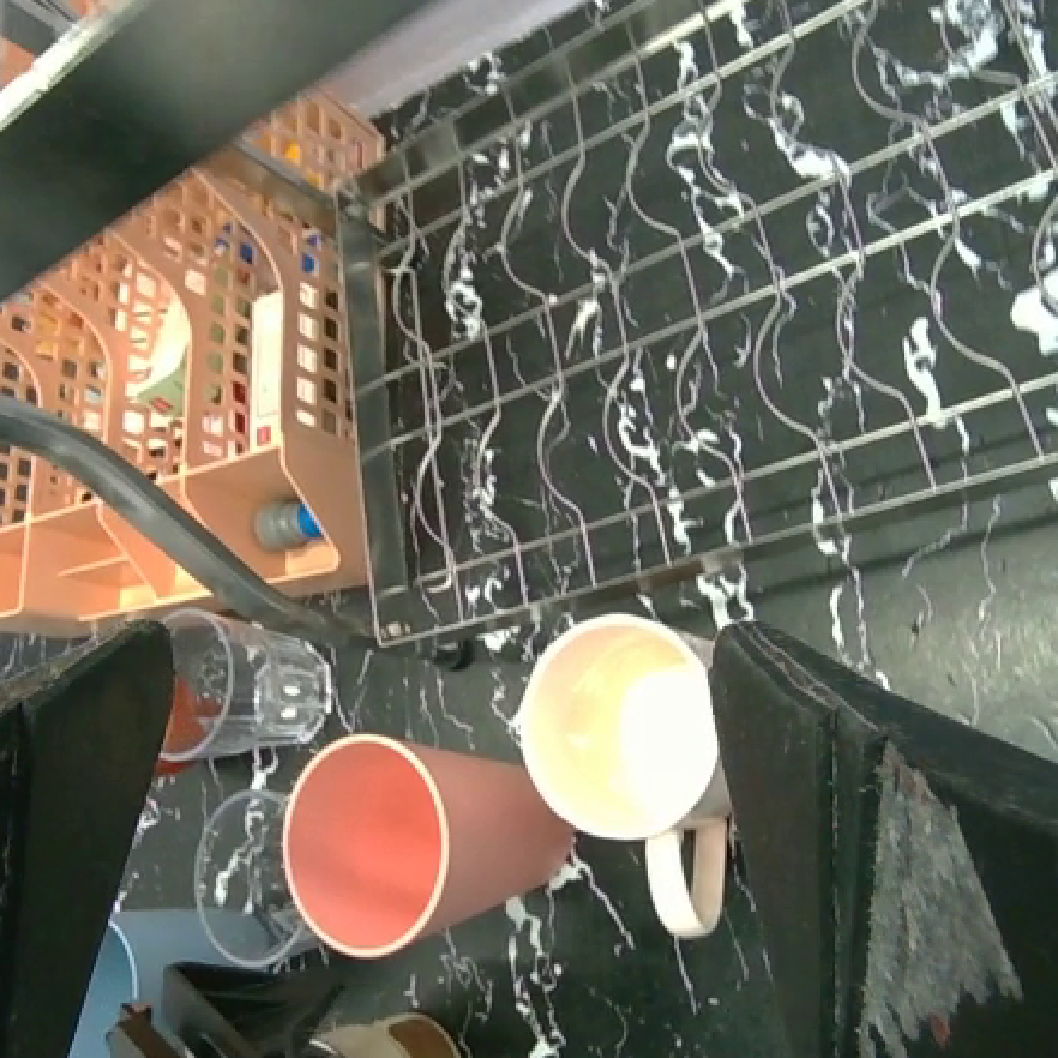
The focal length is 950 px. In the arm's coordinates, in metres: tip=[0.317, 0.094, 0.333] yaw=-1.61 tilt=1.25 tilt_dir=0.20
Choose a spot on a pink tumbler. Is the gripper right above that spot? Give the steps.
Pink tumbler: at (409, 840)
Spot straight below the gripper: (887, 743)
Offset right in the image ≈ -0.210 m
Offset up in the image ≈ -0.039 m
Image right, in the arm's axes = (cos(yaw), sin(yaw)) = (cos(-1.61), sin(-1.61)) = (-0.039, -0.999)
Image up, in the arm's axes = (-sin(yaw), cos(yaw)) = (0.999, -0.039)
Move = offset right · image right + offset up · image up = -0.210 · (-0.039, -0.999) + (-0.039) · (0.999, -0.039) = (-0.031, 0.211) m
New position = tip + move = (0.317, 0.094) + (-0.031, 0.211) = (0.286, 0.305) m
Distance to move = √((-0.031)² + 0.211²) = 0.213 m
Lined up (within 0.02 m)? 0.213 ≥ 0.02, so no
